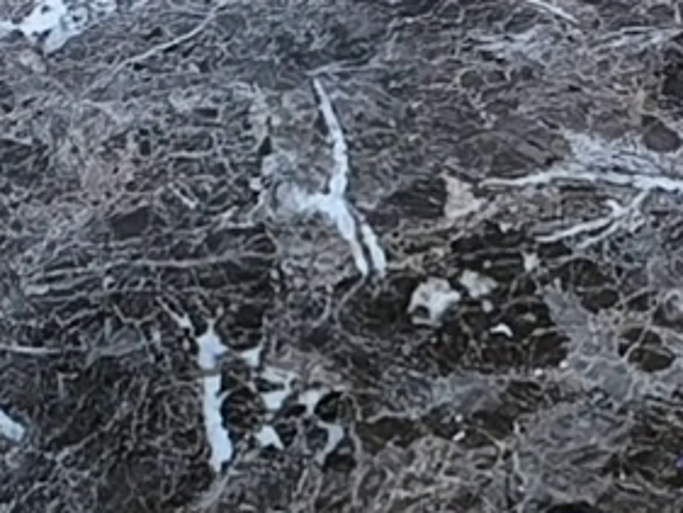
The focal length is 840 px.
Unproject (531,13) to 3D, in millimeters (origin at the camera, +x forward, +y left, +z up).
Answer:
(300, -71, 92)

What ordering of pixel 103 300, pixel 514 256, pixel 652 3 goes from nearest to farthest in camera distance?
1. pixel 103 300
2. pixel 514 256
3. pixel 652 3

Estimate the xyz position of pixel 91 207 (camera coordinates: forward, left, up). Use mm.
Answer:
(241, 75, 14)

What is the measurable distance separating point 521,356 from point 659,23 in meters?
0.160

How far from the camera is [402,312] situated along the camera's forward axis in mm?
242

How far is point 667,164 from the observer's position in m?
0.280

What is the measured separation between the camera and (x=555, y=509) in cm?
22.3

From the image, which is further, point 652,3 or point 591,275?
point 652,3

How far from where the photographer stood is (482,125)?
0.899 feet

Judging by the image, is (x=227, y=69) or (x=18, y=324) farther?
(x=227, y=69)

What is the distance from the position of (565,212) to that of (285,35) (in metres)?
0.111

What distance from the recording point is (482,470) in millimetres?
225

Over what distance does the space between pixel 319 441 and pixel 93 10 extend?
0.534 ft

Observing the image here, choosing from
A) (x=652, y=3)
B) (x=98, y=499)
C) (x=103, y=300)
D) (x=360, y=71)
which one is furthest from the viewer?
(x=652, y=3)

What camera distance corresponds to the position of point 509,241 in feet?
0.842

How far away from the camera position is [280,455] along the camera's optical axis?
0.719ft

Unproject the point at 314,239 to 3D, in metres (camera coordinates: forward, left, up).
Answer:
(0.247, 0.008, 0.005)

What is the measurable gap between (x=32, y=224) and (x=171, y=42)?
0.079m

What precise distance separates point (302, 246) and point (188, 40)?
8.4 cm

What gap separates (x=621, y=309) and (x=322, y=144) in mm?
108

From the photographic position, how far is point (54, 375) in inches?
8.62

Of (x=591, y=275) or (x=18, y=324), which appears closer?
(x=18, y=324)

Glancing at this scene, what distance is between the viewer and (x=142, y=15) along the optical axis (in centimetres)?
27.3
